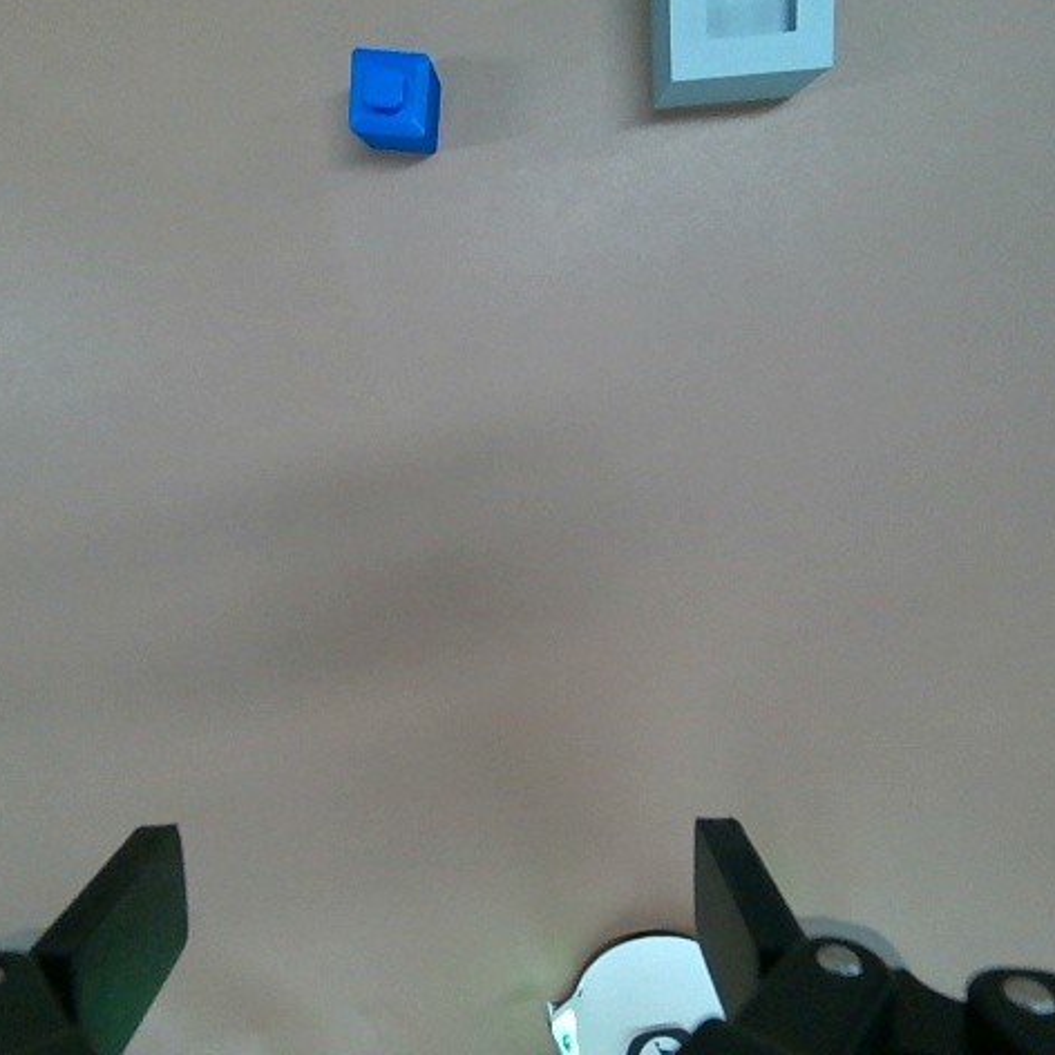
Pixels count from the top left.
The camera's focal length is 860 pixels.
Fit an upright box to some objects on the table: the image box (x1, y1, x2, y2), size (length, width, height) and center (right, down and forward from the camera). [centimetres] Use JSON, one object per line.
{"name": "blue cube", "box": [349, 47, 440, 154], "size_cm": [5.5, 5.5, 6.4], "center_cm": [-8.6, -28.0, 56.5]}

